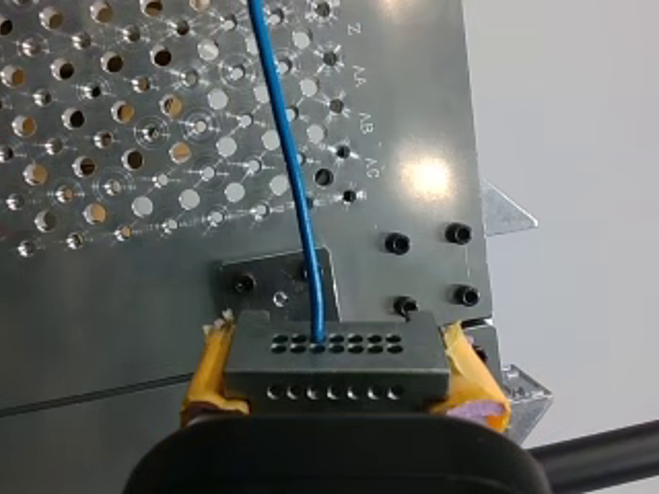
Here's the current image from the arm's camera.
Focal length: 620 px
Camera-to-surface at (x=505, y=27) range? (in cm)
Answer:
Depth: 29.7 cm.
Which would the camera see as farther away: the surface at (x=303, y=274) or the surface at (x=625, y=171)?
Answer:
The surface at (x=625, y=171) is the farther one.
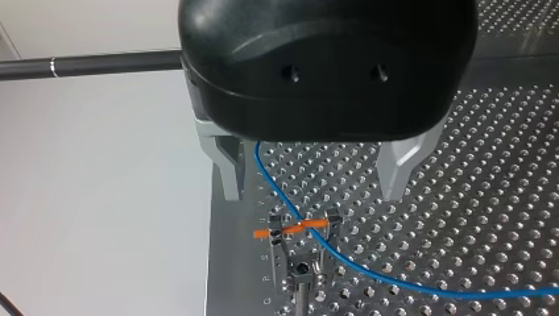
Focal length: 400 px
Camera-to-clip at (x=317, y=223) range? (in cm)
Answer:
Depth: 17.8 cm.
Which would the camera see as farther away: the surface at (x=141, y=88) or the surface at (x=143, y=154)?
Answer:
The surface at (x=141, y=88) is the farther one.
